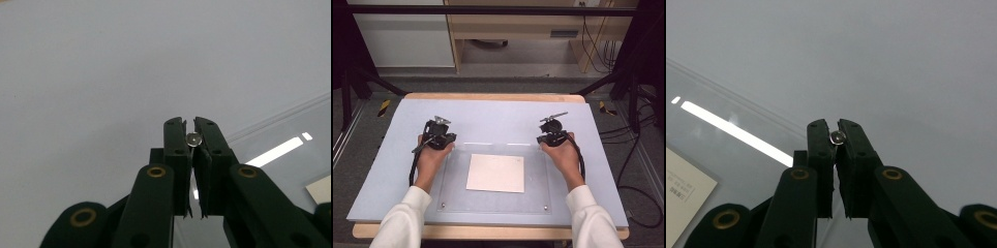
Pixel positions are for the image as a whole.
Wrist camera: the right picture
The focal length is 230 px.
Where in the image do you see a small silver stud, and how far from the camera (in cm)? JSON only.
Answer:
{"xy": [837, 137], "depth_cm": 9.1}

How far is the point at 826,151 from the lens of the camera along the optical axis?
81mm

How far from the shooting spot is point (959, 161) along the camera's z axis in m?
0.152

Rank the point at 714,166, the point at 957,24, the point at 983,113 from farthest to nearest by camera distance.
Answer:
the point at 957,24 > the point at 983,113 > the point at 714,166

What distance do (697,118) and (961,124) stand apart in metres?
0.183

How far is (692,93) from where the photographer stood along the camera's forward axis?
0.511 ft

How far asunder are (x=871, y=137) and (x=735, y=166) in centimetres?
9.1

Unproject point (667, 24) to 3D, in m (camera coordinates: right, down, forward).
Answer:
(-0.137, -0.083, 0.175)

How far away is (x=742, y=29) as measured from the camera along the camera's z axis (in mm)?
177

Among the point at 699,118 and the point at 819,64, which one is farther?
the point at 819,64

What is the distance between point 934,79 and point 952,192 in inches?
3.17

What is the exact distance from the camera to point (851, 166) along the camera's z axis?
0.079 metres

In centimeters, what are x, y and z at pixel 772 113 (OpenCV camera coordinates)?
(-4.1, -0.8, 15.5)

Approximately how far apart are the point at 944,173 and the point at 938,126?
31 millimetres

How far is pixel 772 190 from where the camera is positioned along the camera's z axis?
0.137m

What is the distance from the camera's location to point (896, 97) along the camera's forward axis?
0.542 feet

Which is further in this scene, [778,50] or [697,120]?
[778,50]

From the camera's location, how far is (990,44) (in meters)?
0.186
